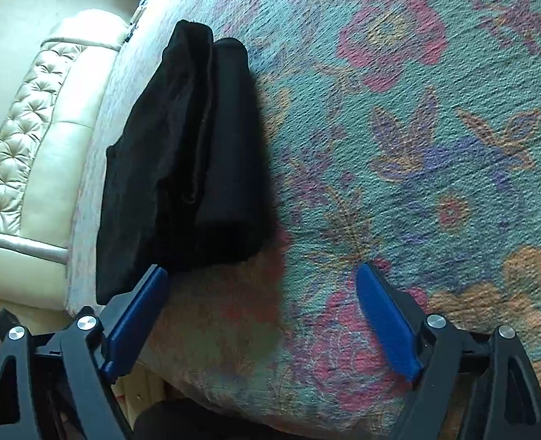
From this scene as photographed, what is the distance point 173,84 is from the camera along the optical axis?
193 mm

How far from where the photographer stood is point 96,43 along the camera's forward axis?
1.245 meters

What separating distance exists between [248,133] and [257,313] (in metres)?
0.115

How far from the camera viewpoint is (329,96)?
149 millimetres

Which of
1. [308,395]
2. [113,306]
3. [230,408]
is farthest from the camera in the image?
[230,408]

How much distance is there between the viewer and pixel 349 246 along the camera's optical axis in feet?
0.417

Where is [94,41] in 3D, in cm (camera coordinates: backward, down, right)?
(-123.9, -112.7, -114.1)

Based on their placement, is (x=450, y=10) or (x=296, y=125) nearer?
(x=450, y=10)

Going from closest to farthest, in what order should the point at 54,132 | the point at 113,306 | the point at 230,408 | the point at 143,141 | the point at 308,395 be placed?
the point at 113,306
the point at 308,395
the point at 230,408
the point at 143,141
the point at 54,132

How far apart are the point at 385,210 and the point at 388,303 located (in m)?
0.045

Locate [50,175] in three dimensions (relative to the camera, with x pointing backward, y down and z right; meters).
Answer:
(-1.000, -0.185, -1.049)

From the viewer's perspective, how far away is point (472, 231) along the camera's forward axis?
0.278 ft

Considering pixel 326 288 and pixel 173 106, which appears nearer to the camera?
pixel 326 288

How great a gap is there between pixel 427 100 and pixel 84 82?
5.642ft

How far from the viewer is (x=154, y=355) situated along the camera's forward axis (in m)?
0.264

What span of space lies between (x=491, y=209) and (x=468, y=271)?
0.97 inches

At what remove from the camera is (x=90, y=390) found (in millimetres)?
47

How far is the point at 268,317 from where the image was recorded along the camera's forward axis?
0.511 feet

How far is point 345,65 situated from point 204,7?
389 mm

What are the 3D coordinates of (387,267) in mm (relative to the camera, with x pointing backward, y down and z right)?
(-111, 21, 50)

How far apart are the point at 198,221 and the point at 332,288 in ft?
0.275

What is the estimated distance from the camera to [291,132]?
0.168 meters

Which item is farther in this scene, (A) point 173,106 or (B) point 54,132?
(B) point 54,132
